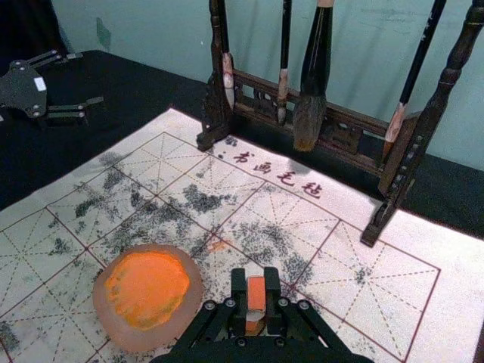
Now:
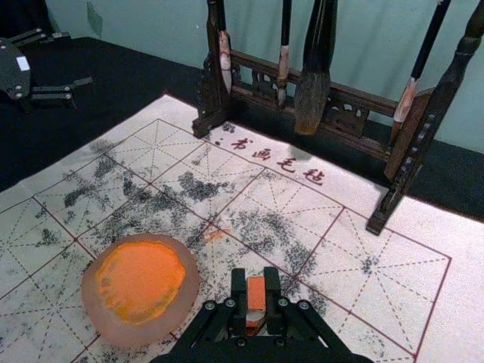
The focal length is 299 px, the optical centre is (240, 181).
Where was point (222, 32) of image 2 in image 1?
[225, 54]
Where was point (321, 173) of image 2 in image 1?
[318, 186]
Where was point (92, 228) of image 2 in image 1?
[102, 237]
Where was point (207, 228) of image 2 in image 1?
[210, 239]
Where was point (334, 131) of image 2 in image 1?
[331, 148]
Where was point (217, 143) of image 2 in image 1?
[220, 156]
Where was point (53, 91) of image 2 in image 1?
[67, 110]
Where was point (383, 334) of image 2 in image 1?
[374, 341]
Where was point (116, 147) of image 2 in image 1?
[124, 160]
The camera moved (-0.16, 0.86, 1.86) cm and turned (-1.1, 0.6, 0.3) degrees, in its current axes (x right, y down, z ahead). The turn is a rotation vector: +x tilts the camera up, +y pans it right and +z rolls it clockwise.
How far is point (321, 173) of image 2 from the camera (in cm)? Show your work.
Same point in image 1: (318, 186)
Lens distortion: small
Corrected for the turn = (318, 186) rotated by (1.1, -0.6, -0.3) degrees = (315, 180)
Shift in y = 180 - 173 = 7 px, too small to triangulate
Estimated depth ~ 34.4 cm
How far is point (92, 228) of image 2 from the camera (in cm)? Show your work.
Same point in image 1: (102, 237)
Lens distortion: small
Corrected for the turn = (102, 237) rotated by (1.1, -0.6, -0.3) degrees = (99, 232)
Shift in x = 99 - 92 = 7 px, too small to triangulate
Estimated depth ~ 31.3 cm
